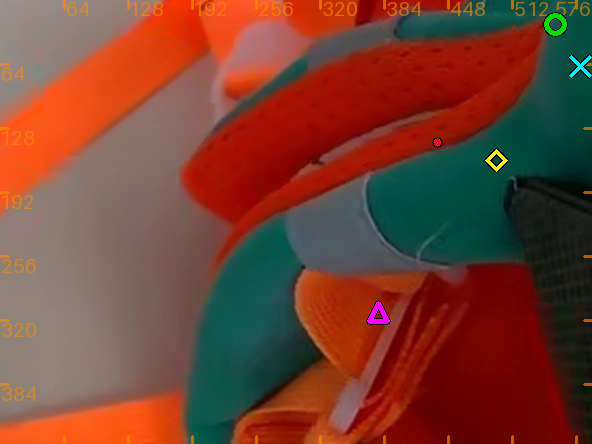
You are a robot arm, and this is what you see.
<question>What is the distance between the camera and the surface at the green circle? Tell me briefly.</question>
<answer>Around 94 mm.</answer>
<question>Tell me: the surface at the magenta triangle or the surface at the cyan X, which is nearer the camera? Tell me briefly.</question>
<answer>Closer: the surface at the cyan X</answer>
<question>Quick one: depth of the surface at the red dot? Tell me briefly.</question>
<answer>It's roughly 108 mm from the lens.</answer>
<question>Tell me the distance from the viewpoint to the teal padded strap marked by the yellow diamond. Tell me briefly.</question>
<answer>Looks like 100 mm.</answer>
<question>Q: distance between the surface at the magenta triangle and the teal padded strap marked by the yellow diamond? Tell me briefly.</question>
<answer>roughly 36 mm</answer>
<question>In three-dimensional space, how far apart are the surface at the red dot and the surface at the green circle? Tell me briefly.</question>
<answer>21 mm</answer>
